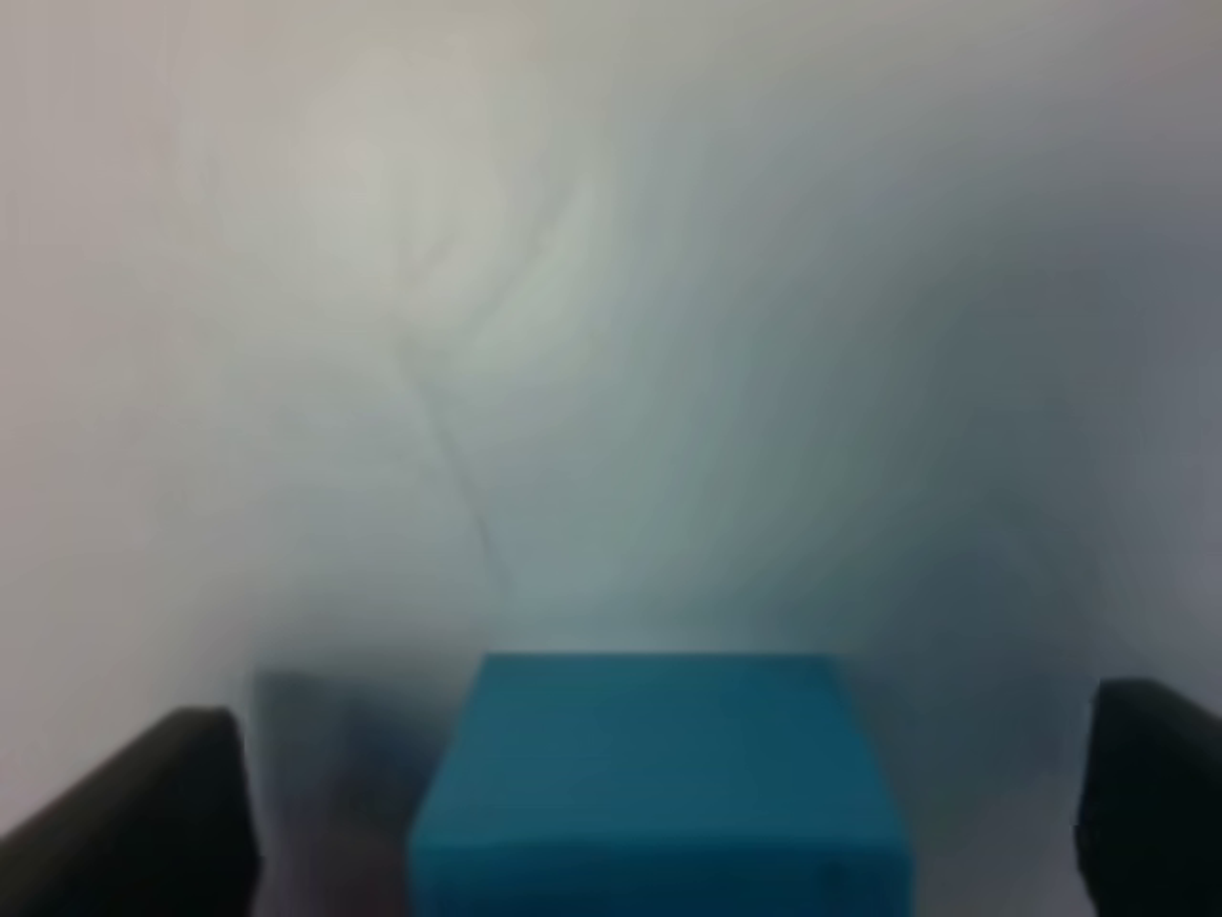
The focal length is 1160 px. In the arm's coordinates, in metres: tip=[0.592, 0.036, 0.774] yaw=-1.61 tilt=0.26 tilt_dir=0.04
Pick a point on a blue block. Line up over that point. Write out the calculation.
Blue block: at (659, 782)
Where the gripper would land: (639, 750)
Gap right in the picture ≈ 0.001 m
Gap up in the picture ≈ 0.004 m
Picture right, in the arm's axes = (cos(yaw), sin(yaw)) = (cos(-1.61), sin(-1.61)) = (-0.039, -0.999)
Picture up, in the arm's axes = (-sin(yaw), cos(yaw)) = (0.999, -0.039)
Move = gap right · picture right + gap up · picture up = 0.001 · (-0.039, -0.999) + 0.004 · (0.999, -0.039) = (0.004, -0.001) m
Target = tip + move = (0.592, 0.036) + (0.004, -0.001) = (0.596, 0.035) m
Distance to move = √(0.004² + (-0.001)²) = 0.004 m
Lined up before the move (within 0.02 m)? 0.004 < 0.02, so yes
